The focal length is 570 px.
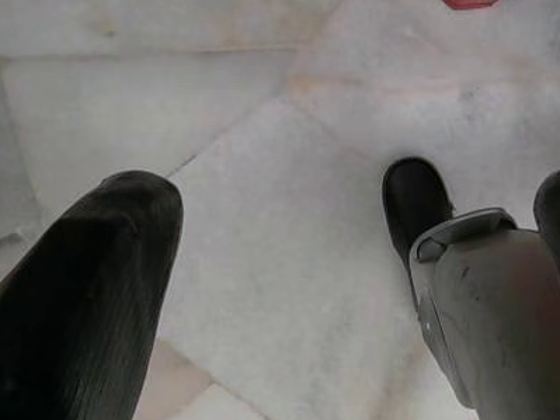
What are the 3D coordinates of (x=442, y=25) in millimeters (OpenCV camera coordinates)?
(176, -198, 595)

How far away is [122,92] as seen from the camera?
0.654 m

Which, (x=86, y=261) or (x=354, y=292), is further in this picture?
(x=354, y=292)

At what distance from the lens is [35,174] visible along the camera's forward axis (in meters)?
0.685

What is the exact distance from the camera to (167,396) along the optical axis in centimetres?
70.7

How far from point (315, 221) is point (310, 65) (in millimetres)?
173

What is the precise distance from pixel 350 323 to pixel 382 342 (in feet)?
0.138

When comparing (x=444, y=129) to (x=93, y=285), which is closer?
(x=93, y=285)

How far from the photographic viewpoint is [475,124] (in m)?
0.609

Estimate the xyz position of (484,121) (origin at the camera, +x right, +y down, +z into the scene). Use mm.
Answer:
(225, -96, 607)

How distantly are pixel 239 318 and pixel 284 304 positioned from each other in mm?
55

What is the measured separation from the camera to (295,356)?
0.674m

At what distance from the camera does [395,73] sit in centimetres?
61.0

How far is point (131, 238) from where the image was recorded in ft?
0.260

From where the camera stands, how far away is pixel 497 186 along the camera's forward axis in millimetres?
618

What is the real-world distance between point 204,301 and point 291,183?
0.170 meters

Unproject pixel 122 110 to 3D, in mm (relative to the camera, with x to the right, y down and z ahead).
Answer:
(-177, -113, 658)

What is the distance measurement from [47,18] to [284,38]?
0.884ft

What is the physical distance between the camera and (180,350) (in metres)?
0.693

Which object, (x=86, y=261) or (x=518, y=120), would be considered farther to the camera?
(x=518, y=120)

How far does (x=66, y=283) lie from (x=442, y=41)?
59.7 centimetres
